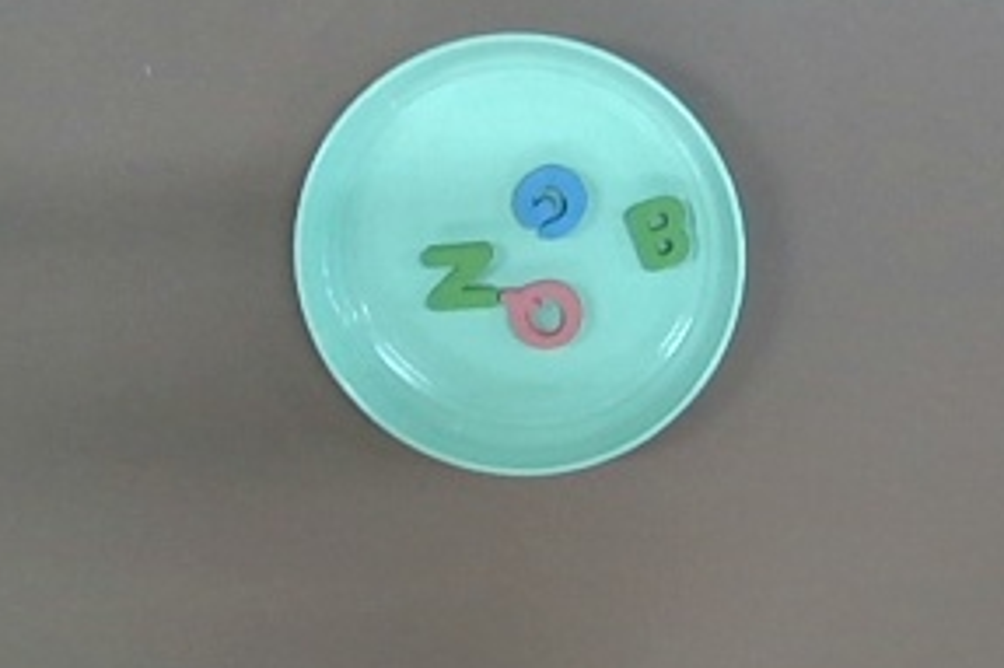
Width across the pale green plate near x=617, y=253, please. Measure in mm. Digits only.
197

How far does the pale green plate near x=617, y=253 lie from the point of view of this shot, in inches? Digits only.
24.2

